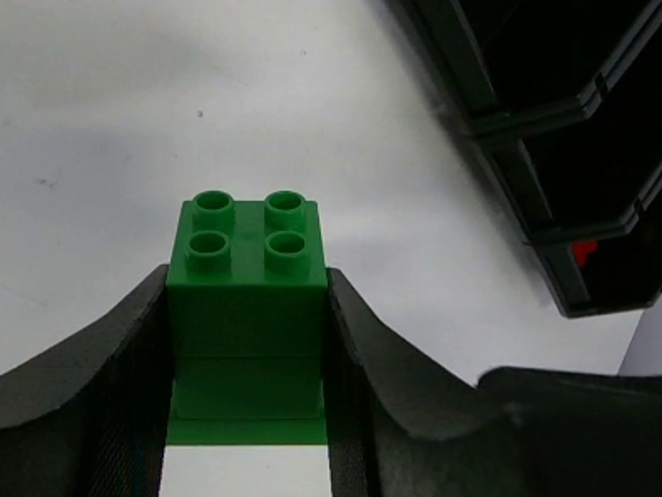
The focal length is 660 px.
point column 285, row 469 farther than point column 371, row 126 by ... 70 mm
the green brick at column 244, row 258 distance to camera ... 137 mm
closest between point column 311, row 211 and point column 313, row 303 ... Point column 313, row 303
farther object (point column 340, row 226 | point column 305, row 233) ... Point column 340, row 226
